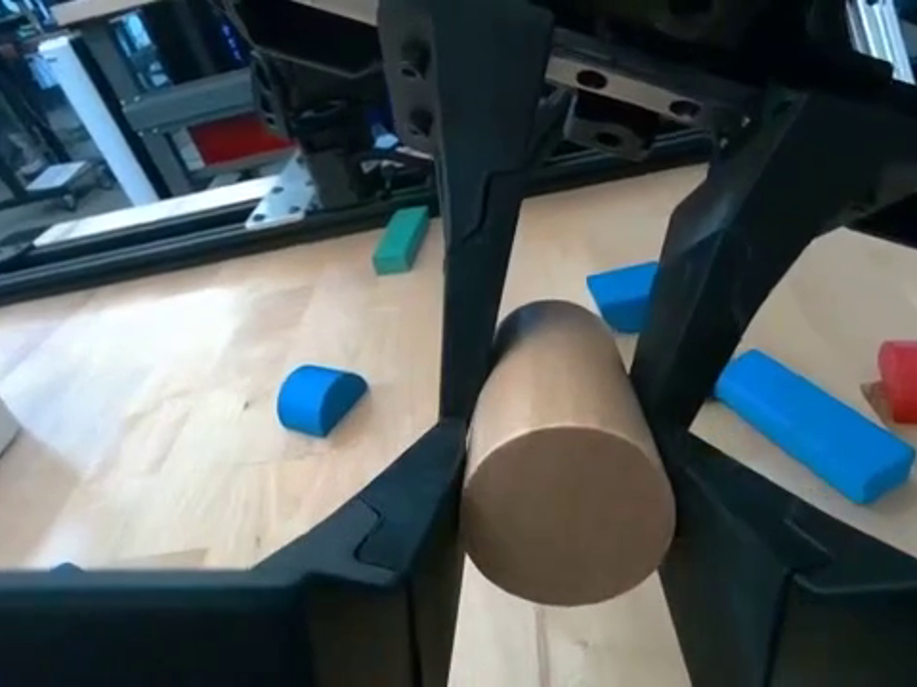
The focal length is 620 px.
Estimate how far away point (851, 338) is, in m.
0.28
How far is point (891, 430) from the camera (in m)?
0.24
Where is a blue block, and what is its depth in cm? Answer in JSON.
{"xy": [847, 449], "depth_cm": 21.6}
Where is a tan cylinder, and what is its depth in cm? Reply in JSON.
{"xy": [566, 518], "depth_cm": 8.2}
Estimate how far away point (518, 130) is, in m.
0.10
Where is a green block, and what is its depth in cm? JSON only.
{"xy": [402, 241], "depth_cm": 42.4}
